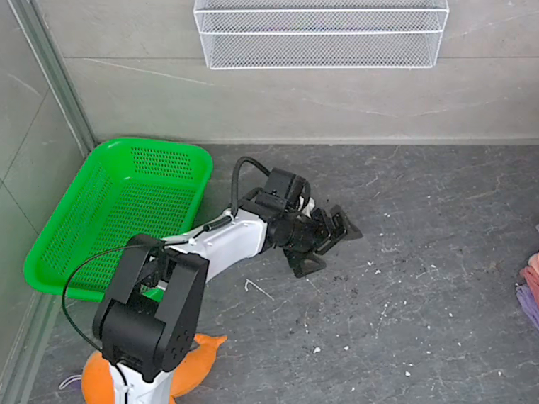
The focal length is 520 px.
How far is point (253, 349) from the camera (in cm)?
91.4
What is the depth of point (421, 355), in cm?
90.6
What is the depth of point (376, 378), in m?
0.88
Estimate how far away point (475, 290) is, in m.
0.99
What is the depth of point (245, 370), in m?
0.89
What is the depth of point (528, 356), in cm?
90.7
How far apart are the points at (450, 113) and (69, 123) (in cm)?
87.2
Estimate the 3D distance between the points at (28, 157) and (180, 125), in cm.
32.9
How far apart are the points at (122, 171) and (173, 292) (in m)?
0.69
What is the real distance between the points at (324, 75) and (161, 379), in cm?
73.6
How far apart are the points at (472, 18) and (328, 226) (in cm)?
50.9
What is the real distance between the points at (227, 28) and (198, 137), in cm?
42.1
